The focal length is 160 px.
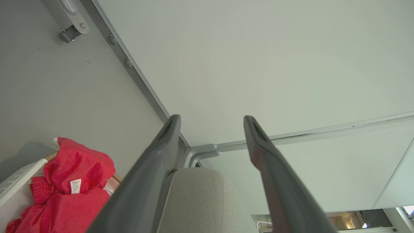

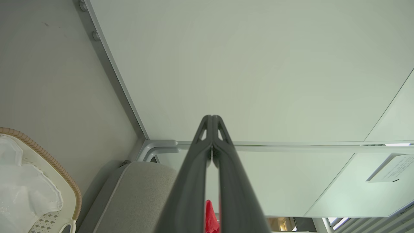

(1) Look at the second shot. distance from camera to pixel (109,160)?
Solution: Approximately 72.6 centimetres.
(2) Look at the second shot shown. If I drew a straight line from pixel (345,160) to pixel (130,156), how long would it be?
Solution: Approximately 120.1 centimetres.
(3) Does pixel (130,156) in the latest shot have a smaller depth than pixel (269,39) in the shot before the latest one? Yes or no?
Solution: No.
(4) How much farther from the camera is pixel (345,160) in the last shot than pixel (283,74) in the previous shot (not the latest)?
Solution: 21.8 centimetres.
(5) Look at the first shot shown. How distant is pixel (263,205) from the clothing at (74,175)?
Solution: Approximately 134.4 centimetres.
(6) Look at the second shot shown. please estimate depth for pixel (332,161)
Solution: Approximately 85.9 centimetres.
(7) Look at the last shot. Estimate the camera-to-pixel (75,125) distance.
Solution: Approximately 55.9 centimetres.
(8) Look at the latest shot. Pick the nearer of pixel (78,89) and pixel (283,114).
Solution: Pixel (78,89).
